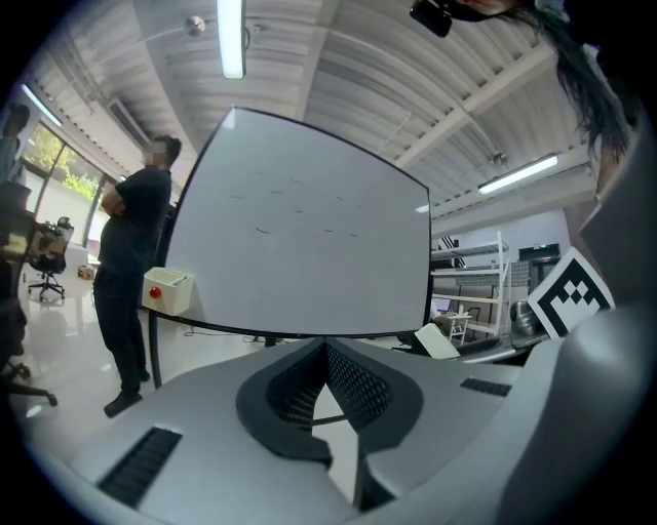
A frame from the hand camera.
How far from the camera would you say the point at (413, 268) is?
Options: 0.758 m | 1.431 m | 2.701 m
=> 0.758 m
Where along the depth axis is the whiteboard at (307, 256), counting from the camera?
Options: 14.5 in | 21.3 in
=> 21.3 in
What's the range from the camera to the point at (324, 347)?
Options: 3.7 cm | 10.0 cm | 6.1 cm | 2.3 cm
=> 10.0 cm
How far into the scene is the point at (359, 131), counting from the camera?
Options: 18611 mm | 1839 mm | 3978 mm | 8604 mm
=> 1839 mm
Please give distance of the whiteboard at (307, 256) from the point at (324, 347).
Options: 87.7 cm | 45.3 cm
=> 45.3 cm
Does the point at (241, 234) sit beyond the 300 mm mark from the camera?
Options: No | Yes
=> Yes
